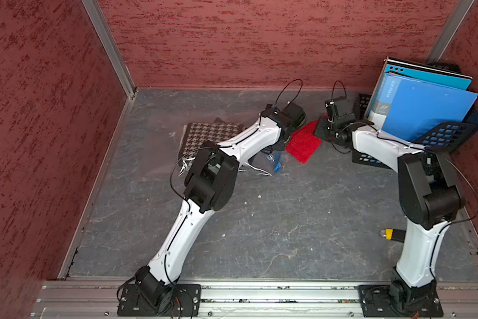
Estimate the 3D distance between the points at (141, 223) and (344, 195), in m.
0.631
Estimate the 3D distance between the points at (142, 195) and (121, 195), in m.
0.068
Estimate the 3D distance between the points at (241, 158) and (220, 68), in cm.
62.3
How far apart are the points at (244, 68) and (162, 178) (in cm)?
51.3
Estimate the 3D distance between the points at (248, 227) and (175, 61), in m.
0.679
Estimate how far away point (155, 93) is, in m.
1.220
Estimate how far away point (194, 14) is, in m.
0.993
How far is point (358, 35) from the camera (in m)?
1.055
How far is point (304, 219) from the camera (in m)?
0.892
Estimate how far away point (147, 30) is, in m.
1.052
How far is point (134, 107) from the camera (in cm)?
117.6
